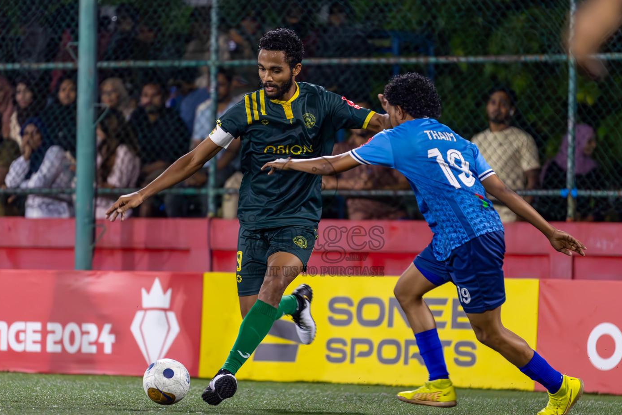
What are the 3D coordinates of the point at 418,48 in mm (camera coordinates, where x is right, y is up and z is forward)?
(1051, 1543, 16654)

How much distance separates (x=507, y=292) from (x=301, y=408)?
3.37 metres

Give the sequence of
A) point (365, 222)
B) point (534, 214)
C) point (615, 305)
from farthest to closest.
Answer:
point (365, 222)
point (615, 305)
point (534, 214)

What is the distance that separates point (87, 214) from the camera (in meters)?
15.7

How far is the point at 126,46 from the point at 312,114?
284 inches

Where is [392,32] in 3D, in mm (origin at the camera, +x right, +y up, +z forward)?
(794, 1689, 16545)

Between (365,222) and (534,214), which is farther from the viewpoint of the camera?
(365,222)

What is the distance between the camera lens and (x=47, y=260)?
1693 centimetres

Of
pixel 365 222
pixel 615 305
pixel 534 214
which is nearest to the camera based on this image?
pixel 534 214

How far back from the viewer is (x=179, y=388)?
9.58 m

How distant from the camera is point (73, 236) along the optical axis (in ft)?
54.8

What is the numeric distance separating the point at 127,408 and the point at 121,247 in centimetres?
686

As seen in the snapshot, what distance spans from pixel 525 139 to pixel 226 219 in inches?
115

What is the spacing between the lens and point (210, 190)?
15893mm

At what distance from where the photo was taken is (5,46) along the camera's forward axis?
17790 mm

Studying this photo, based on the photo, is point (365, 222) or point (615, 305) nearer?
point (615, 305)

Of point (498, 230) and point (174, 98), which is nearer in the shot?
point (498, 230)

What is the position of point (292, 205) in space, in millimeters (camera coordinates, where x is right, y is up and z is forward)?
(-110, 10, 10438)

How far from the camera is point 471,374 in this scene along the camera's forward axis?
1317cm

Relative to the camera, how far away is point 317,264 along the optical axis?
15429 millimetres

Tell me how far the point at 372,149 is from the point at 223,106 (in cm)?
713

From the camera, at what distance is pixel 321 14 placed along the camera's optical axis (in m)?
16.7

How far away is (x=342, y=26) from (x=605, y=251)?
352cm
